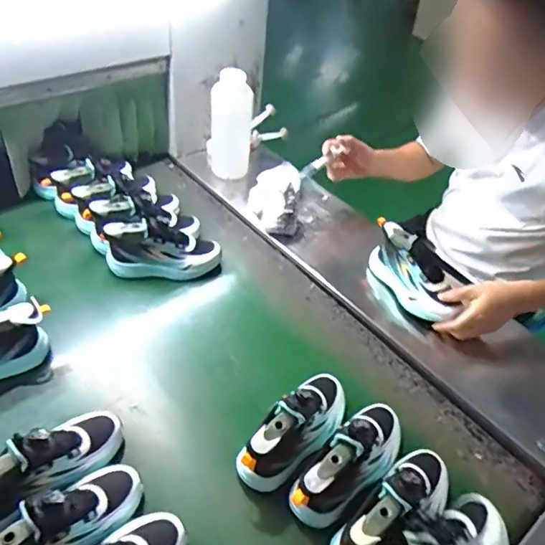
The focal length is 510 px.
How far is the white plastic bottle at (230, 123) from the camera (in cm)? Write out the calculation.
Opposite edges: (234, 67), (226, 180)
True span ~ 27.1 cm
Span in the image = sqrt((234 - 226)**2 + (180 - 67)**2) = 113 px
Distance from the camera = focal length * true span / span in the image = 510 * 27.1 / 113 = 122.3 cm
